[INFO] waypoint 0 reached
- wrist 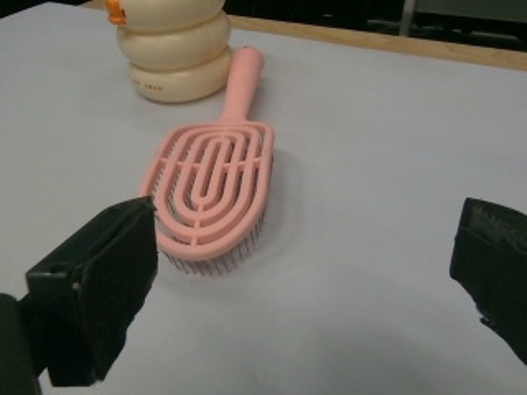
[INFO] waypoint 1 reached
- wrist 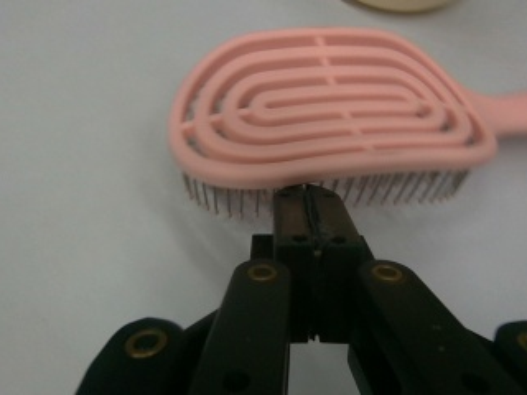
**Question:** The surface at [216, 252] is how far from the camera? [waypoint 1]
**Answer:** 13 cm

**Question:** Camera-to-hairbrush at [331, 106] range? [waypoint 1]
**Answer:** 10 cm

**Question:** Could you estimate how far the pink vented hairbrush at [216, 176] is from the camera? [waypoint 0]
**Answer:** 21 cm

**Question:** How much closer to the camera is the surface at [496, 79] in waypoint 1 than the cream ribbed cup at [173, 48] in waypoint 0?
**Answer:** 11 cm

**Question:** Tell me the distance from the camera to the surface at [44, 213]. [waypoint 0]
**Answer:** 24 cm

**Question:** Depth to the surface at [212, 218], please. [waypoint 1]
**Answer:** 13 cm

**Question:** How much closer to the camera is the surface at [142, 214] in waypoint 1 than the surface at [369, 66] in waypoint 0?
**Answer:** 23 cm

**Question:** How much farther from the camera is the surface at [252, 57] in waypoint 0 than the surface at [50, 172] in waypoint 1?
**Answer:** 18 cm

